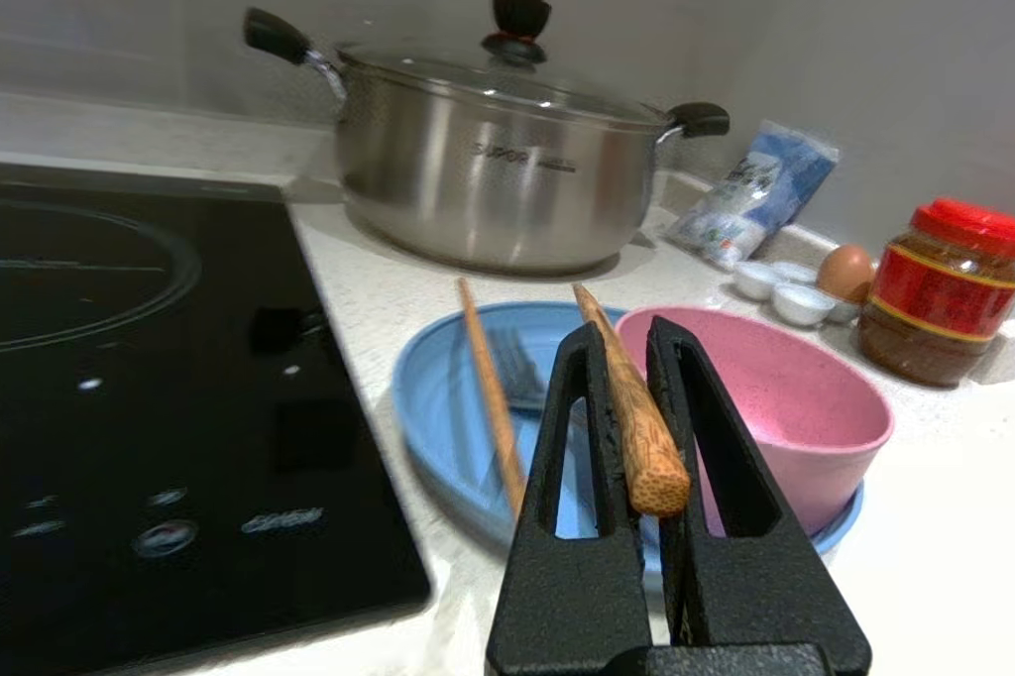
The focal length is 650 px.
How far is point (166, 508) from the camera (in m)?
0.20
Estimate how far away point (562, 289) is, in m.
0.46
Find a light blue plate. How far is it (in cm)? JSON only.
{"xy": [443, 395], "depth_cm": 27.9}
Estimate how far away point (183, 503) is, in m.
0.20
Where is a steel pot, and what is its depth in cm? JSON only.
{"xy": [492, 168], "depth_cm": 40.6}
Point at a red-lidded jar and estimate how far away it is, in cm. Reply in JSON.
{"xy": [945, 291], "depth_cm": 40.8}
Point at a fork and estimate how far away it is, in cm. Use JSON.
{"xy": [518, 367], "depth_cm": 32.3}
